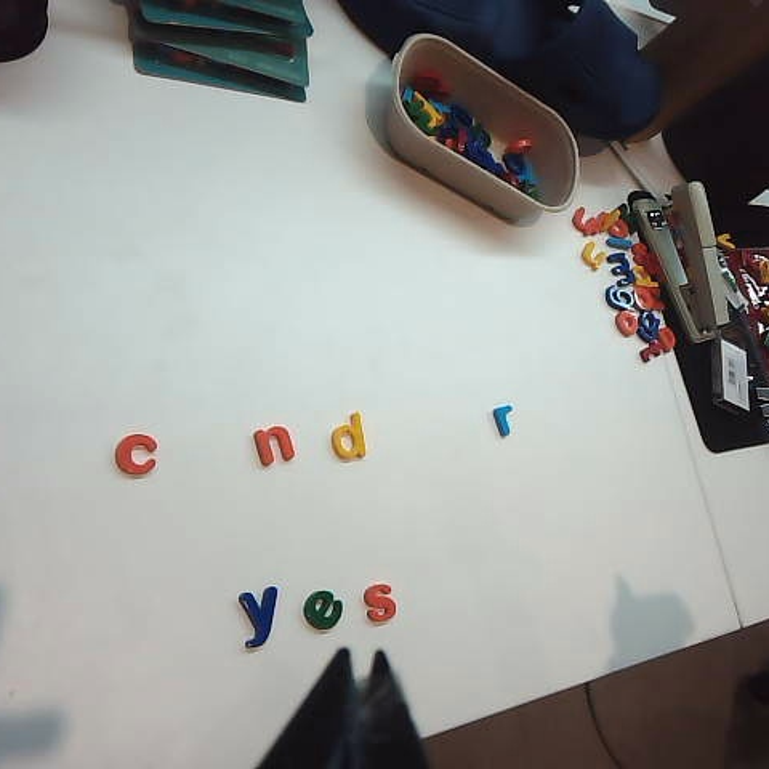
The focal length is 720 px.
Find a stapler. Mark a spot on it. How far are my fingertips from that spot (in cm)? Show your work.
Where the fingertips would meet: pixel (359, 678), depth ≈ 9.5 cm
Stapler: pixel (696, 281), depth ≈ 73.5 cm
Ahead = object depth - fingertip depth = 73.5 - 9.5 = 64.0 cm
Right of the fingertips ≈ 27.7 cm
Down from the fingertips ≈ -14.4 cm
Distance = √(ahead² + right² + down²) = √(64.0² + 27.7² + (-14.4)²) = 71.2 cm
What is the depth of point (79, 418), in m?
0.425
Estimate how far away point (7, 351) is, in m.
0.417
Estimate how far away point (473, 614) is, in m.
0.519
